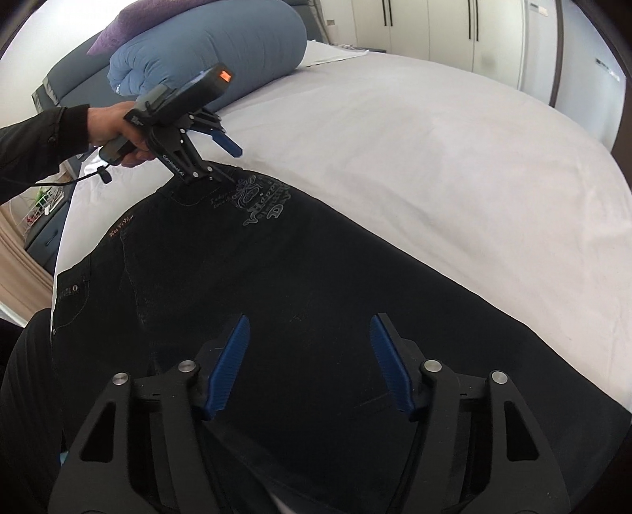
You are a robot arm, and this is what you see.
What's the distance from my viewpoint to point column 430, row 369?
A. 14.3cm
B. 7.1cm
B
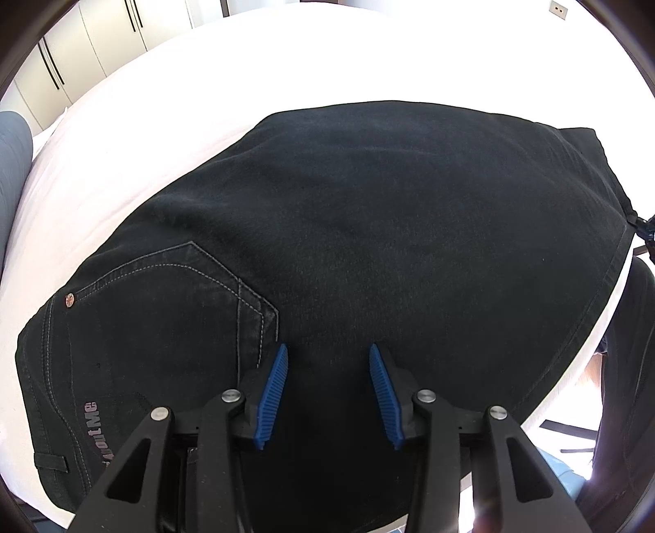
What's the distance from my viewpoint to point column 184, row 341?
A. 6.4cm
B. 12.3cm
B
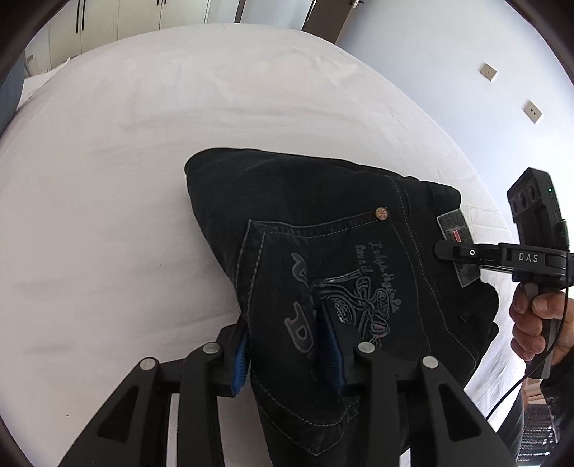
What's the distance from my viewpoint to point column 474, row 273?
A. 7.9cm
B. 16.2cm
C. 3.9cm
B
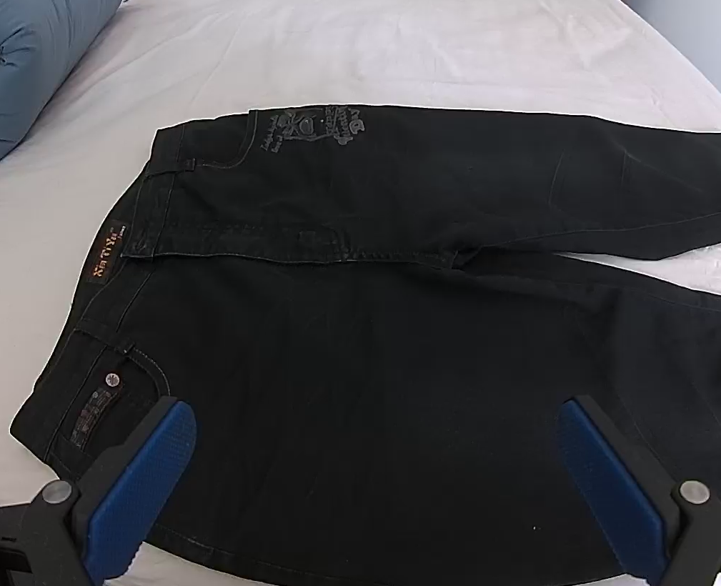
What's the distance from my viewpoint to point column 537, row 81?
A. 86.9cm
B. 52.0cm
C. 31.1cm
B
